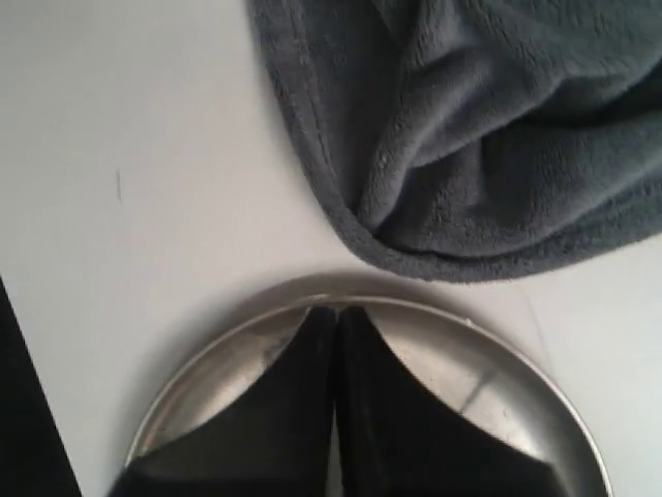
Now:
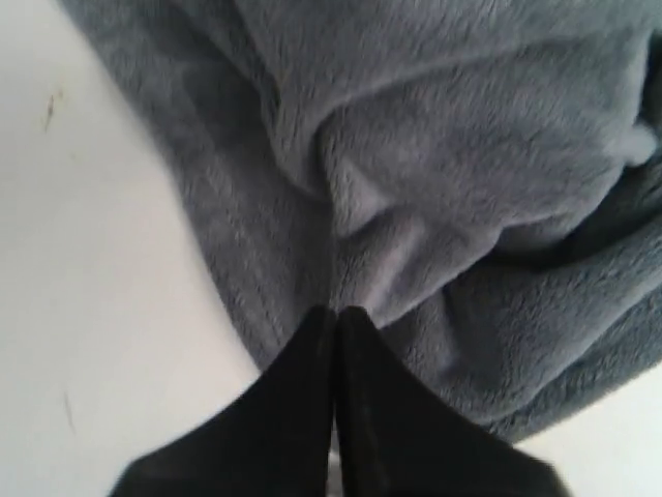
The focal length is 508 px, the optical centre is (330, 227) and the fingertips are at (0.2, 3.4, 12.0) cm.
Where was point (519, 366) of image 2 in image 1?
[543, 205]
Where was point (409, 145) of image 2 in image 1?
out of view
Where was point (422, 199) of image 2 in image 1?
[500, 37]
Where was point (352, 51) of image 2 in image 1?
out of view
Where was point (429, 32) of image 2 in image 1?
out of view
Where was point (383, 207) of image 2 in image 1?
[458, 44]
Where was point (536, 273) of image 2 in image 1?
[578, 129]
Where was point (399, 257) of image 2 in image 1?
[460, 95]
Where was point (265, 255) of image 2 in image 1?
[324, 84]
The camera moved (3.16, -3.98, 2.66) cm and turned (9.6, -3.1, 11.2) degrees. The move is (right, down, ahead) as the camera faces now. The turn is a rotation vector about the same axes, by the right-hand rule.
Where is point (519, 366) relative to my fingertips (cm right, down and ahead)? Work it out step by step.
In image 1: (543, 205)
Lens distortion: small
With the camera's turn undone = (543, 205) rotated by (-9.6, 3.1, -11.2) degrees = (576, 246)
Disparity in y = 246 - 366 = -120 px
Pixels from centre = 246 - 227 = 19 px
Depth = (focal length × move down - pixels from centre × move ahead) / disparity = (508 × (-3.98) - 19 × 2.66) / (-120) = (-2021.84 - 50.54) / (-120) = -2072.38 / (-120) = 17.3 cm
Right of the camera = (x - centre x) × depth / focal length = (519 - 330) × 17.3 / 508 = 6.4 cm
Down from the camera = (y - centre y) × depth / focal length = (366 - 227) × 17.3 / 508 = 4.7 cm
Offset = (right, down, depth) - fingertips = (6.4, 4.7, 17.3) - (0.2, 3.4, 12.0) = (6.2, 1.3, 5.3) cm
Between the fingers? no
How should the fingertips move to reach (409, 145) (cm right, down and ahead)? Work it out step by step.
In image 1: out of view, so can't triangulate
Estimated depth ≈ 15.1 cm
Right of the camera = (x - centre x) × depth / focal length = (409 - 330) × 15.1 / 508 = 2.3 cm
Down from the camera = (y - centre y) × depth / focal length = (145 - 227) × 15.1 / 508 = -2.4 cm
Offset = (right, down, depth) - fingertips = (2.3, -2.4, 15.1) - (0.2, 3.4, 12.0) = (2.1, -5.8, 3.1) cm
Between the fingers? no
